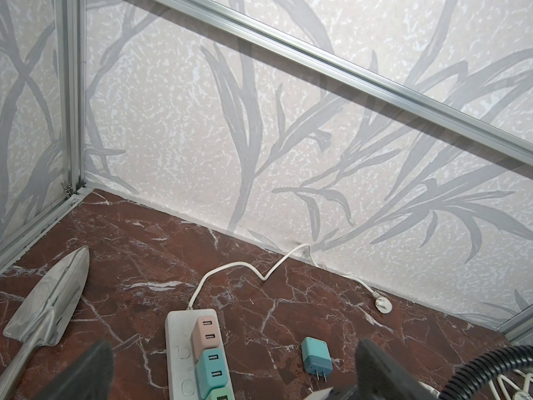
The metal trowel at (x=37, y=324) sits 361 millimeters from the gripper's fingertips.
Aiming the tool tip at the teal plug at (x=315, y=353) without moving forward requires 137 millimeters to the right and 309 millimeters down.
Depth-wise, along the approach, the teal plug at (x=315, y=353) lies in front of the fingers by 218 millimeters.
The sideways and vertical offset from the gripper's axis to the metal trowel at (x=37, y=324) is 255 millimeters to the left and 190 millimeters down.
